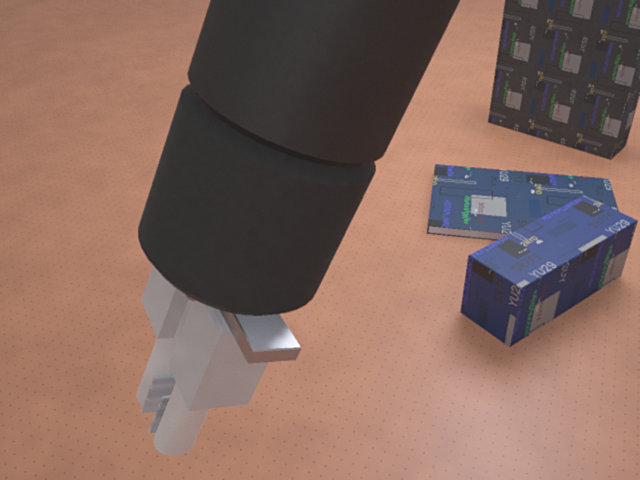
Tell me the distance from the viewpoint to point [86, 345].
0.658 m.

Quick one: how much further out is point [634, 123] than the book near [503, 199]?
0.200 m.

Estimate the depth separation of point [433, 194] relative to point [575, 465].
0.318 m.

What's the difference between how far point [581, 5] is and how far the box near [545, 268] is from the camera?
0.254 m.

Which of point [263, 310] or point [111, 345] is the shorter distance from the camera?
Point [263, 310].

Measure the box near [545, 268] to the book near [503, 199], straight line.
0.231 m.

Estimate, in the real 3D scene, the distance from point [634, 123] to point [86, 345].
0.855 m.

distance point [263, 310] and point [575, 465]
0.421 m.

